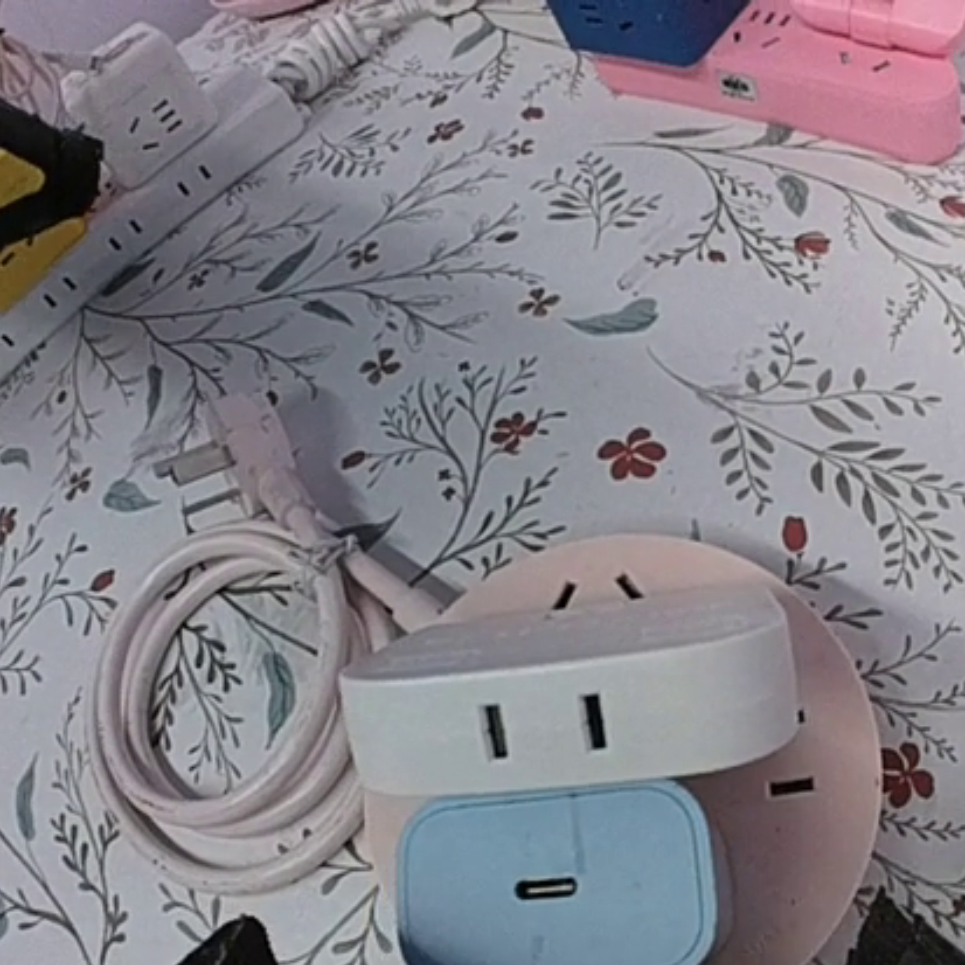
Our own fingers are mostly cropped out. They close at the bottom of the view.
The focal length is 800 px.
(1) Do we move right or left to line up with the round pink socket at (793, 816)?
1: left
2: right
Solution: 2
(2) how far to the light blue plug at (538, 889) from gripper tips in each direction
Solution: Left 0.1 in, up 0.3 in, forward 0.3 in.
(3) Would the gripper still be short of the round pink socket at (793, 816) after advancing 0.95 in in the direction it points?
1: No
2: Yes
Solution: 2
